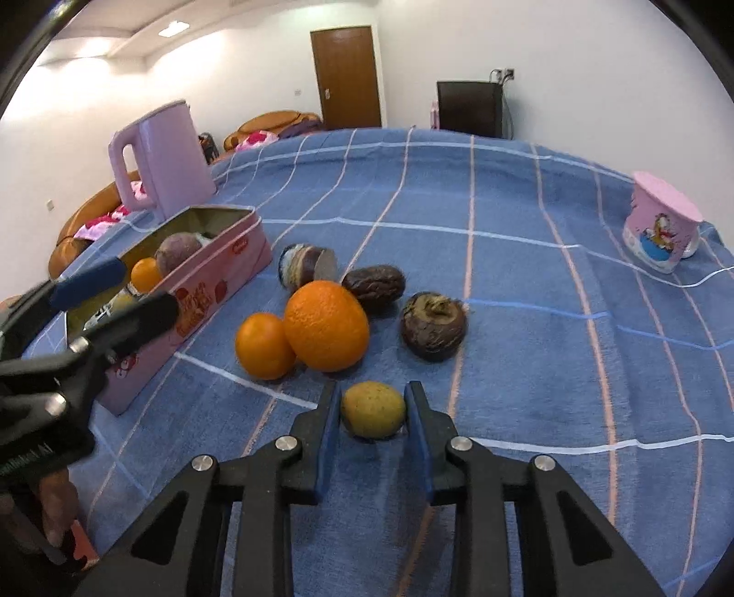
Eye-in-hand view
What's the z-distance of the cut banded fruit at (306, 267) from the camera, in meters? I'd say 0.172 meters.
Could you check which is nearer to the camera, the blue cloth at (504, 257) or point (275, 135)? The closer one is the blue cloth at (504, 257).
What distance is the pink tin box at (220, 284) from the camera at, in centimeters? Depth: 19.4 centimeters.
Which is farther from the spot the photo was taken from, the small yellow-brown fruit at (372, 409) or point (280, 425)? Point (280, 425) is farther.
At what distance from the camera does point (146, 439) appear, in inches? Maybe 4.7 inches.
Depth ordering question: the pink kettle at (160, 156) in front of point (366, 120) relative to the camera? Yes.
